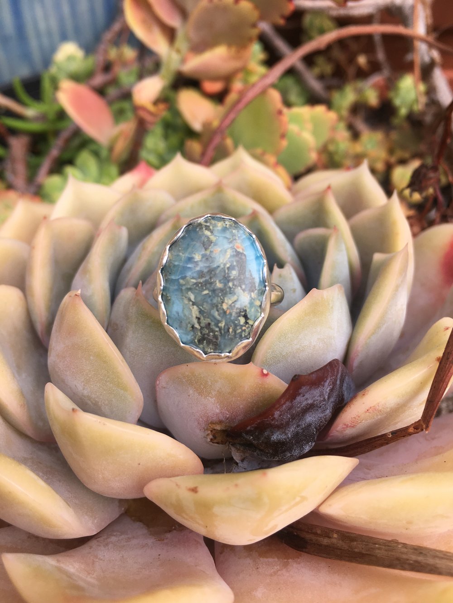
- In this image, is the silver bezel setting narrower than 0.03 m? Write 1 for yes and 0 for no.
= 1
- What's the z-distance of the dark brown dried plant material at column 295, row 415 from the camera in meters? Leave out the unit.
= 0.141
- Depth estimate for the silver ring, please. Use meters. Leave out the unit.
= 0.144
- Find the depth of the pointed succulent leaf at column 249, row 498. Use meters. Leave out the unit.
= 0.130
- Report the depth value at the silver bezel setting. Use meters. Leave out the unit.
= 0.145
